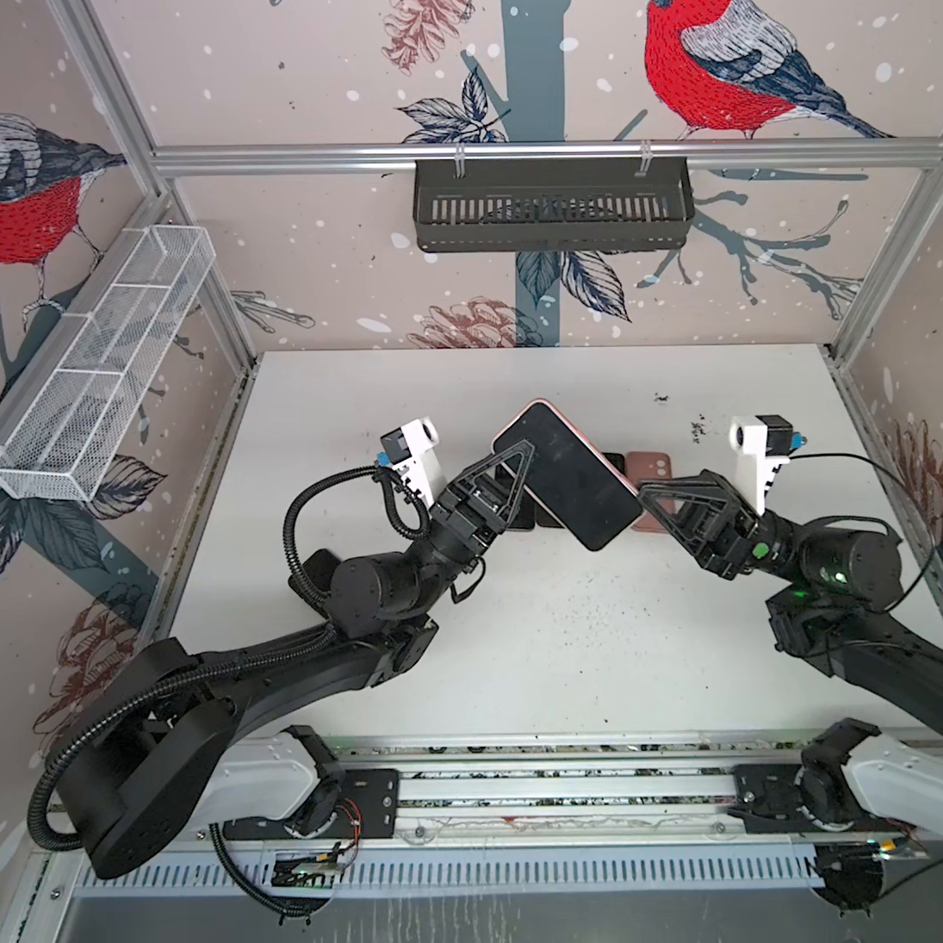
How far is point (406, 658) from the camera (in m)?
0.614
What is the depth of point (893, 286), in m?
1.137
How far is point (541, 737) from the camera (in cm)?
81.4
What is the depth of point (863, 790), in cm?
61.9
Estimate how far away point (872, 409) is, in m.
1.198
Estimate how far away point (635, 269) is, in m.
1.167
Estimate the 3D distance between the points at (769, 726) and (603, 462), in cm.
48.4
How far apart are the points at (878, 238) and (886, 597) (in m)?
0.793
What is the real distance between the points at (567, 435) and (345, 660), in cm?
28.2
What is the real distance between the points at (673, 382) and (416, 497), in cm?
73.4
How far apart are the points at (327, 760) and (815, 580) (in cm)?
52.5
